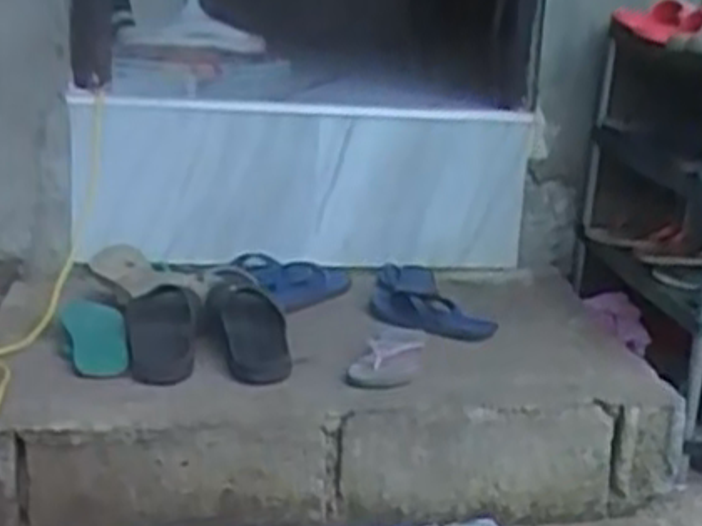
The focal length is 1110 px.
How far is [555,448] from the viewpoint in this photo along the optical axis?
1.497m

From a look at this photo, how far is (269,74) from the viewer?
84.39 inches

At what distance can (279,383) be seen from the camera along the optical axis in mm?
1508

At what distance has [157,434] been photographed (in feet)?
4.548

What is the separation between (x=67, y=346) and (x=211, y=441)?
0.296 meters

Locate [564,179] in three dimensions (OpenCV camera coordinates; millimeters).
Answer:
(369, -145, 1908)

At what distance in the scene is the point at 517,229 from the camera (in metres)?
2.077

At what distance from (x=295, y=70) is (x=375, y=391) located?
859mm

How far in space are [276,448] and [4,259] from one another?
0.692m

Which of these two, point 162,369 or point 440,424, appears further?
point 162,369

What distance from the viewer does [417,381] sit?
1491 millimetres

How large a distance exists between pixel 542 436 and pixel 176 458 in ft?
1.592

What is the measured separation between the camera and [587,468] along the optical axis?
151.6 cm

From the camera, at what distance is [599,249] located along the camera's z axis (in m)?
1.992

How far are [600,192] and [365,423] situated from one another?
0.750m

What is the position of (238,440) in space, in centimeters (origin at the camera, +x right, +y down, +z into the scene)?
(-14.2, 22.3, 139.9)

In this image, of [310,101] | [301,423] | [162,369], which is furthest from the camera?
[310,101]

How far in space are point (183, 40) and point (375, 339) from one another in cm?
99.9

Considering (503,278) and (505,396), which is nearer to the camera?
(505,396)

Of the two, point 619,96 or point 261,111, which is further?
point 619,96

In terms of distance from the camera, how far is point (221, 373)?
1521 millimetres

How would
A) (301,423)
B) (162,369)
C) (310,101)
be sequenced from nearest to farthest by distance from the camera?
(301,423) → (162,369) → (310,101)

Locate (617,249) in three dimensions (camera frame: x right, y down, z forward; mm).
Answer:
(482, -24, 1990)
